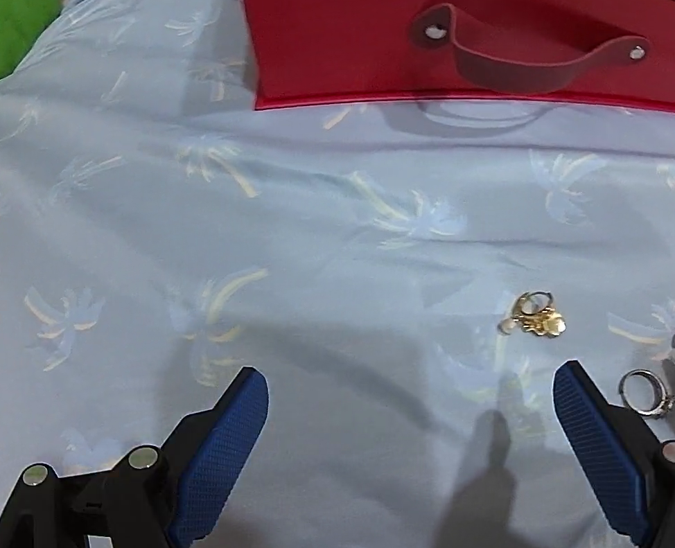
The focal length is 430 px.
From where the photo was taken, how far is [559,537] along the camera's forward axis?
10.7 cm

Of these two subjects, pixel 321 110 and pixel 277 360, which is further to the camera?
pixel 321 110

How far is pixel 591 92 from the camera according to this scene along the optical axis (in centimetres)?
22.1

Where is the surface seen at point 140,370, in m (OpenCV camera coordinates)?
(-0.077, 0.037, 0.151)

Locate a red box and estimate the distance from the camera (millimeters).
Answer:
(476, 36), 183 millimeters

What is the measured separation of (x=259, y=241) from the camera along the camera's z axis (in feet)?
0.586

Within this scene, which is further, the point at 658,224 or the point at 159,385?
the point at 658,224

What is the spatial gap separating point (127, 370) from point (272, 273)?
7.1 centimetres

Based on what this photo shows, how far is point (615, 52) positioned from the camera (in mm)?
182

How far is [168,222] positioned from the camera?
0.188 m

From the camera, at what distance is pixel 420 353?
0.486ft

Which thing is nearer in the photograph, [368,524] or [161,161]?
[368,524]

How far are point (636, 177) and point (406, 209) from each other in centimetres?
13.3

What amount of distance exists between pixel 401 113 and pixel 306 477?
0.603 feet

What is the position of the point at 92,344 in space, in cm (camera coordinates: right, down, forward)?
(-10.4, 3.0, 15.7)

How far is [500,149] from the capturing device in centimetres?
19.8

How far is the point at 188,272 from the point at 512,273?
5.26 inches

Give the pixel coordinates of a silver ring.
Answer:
[644,393]

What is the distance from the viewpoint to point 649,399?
5.01 inches
